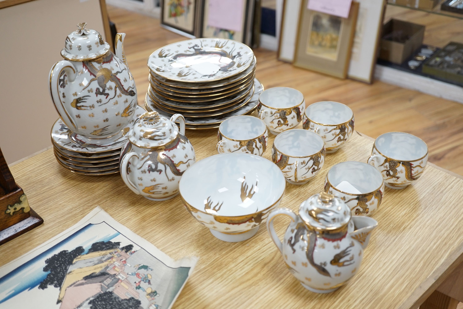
- how far away is the teapot lid at (84, 45) from the camera in this shot
(Unit: centimeters) Number only.
= 101.0
- Tell me how far it is between the white teacup at (399, 158) and the teapot at (93, 86). (Unit: centimeters) Number only.
= 52.4
- Can you tell me which is farther away, the slop bowl at (232, 193) or the dinner plate at (213, 119)?
= dinner plate
- What's the depth to the surface at (192, 229), in centimeters? Number only.
= 101.3
- Any idea how far the slop bowl at (232, 193) is from the teapot lid at (84, 45), in centimeters? Number only.
= 32.7
- Along the viewing direction, how far away is the teapot at (93, 86), in centimeters? Number only.
= 101.9
- depth of the white teacup at (399, 158)
(Unit: centimeters) Number only.
= 110.6
- Guess how far the surface at (263, 169) is from the lens. (Unit: centimeters) Number only.
= 102.5
